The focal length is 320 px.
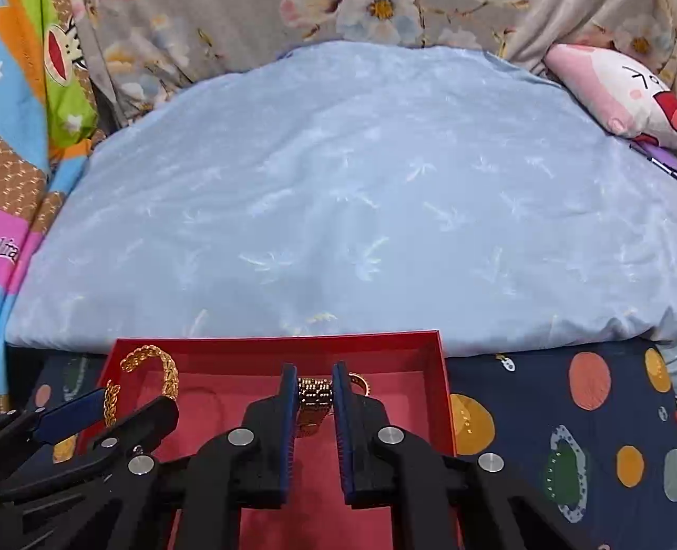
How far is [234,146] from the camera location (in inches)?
17.48

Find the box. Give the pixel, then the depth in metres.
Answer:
[440, 392], 0.171 metres

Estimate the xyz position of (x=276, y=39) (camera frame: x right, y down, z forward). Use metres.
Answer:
(-0.153, -0.638, 0.697)

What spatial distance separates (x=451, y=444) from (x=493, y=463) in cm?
9.0

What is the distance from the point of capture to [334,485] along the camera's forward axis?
172 mm

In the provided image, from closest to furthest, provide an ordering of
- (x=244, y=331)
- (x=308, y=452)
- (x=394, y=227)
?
1. (x=308, y=452)
2. (x=244, y=331)
3. (x=394, y=227)

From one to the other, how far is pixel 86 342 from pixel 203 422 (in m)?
0.148

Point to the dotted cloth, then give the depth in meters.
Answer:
(576,414), 0.174 meters

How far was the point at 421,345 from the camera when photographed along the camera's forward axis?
0.639 ft

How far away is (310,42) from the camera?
0.710 metres

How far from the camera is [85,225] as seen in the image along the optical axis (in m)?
0.357

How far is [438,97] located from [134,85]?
853 mm

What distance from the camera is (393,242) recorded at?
0.268m

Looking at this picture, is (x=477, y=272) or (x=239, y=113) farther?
(x=239, y=113)

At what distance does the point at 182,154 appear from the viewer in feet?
1.514

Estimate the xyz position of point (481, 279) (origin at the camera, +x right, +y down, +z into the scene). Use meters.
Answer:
(0.110, 0.002, 0.233)

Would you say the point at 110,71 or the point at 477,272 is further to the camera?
the point at 110,71

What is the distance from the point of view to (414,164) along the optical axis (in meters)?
0.355

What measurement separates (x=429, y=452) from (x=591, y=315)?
0.714ft
